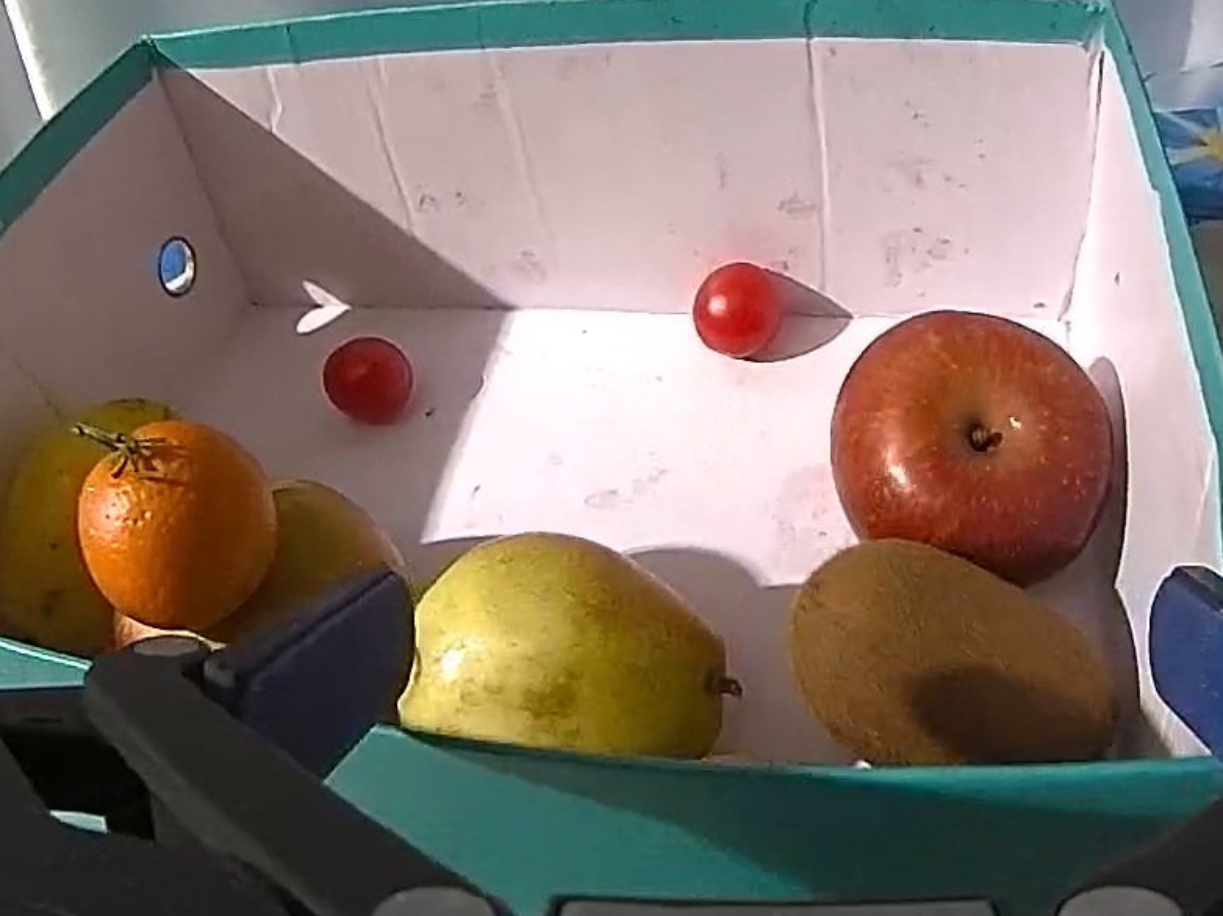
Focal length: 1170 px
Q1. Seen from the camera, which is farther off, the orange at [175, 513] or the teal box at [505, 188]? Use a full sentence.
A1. Between the orange at [175, 513] and the teal box at [505, 188], the object deeper in the scene is the teal box.

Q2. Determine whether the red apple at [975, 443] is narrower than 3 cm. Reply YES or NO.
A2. NO

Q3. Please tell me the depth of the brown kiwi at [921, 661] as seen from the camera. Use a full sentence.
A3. The camera is separated from the brown kiwi at [921, 661] by 22.3 cm.

